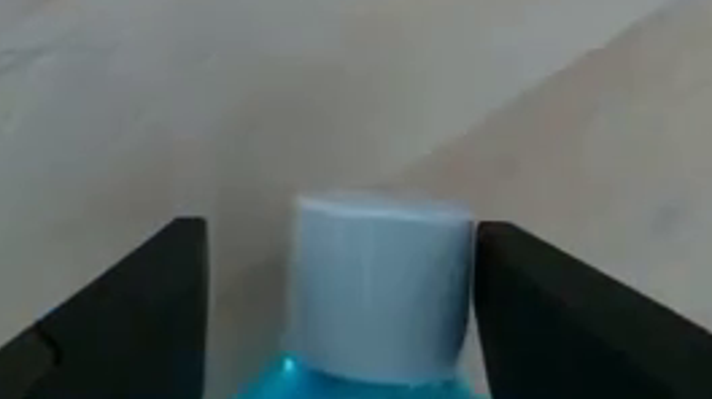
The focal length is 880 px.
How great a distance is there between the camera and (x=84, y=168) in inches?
4.40

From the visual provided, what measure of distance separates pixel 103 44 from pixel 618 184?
75mm

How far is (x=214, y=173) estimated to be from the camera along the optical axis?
11.6 cm

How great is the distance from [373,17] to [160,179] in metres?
0.036

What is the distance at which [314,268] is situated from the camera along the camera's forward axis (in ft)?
0.330

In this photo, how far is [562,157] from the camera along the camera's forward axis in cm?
12.8

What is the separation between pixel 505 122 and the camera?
0.125 meters

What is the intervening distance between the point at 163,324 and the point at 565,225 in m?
0.069

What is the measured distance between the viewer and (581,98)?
12.8 centimetres

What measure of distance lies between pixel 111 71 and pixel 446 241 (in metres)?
0.048

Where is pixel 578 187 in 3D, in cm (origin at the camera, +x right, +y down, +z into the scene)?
(3.1, -0.2, 12.9)

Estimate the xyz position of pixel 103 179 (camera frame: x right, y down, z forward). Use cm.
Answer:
(-3.3, -0.3, 11.3)

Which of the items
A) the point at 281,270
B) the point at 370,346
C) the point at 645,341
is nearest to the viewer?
the point at 645,341

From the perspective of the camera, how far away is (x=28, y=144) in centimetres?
11.0

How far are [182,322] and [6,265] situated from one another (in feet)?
0.122

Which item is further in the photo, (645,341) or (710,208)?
(710,208)

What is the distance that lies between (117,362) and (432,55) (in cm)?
6.8

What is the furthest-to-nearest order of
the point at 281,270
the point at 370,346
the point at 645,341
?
the point at 281,270 → the point at 370,346 → the point at 645,341

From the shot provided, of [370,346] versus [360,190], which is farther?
[360,190]

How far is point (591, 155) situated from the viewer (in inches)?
5.08

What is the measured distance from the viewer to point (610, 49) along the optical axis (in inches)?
5.03

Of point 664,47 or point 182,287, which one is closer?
point 182,287

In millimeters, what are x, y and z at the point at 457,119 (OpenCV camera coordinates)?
(14, -11, 123)
